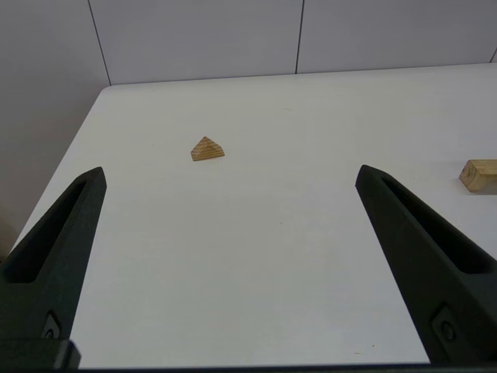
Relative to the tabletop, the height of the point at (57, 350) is 23.5 centimeters.
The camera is 29.4 centimeters above the tabletop.
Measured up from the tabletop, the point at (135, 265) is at 0.0 centimeters.
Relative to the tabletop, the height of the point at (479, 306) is 23.0 centimeters.
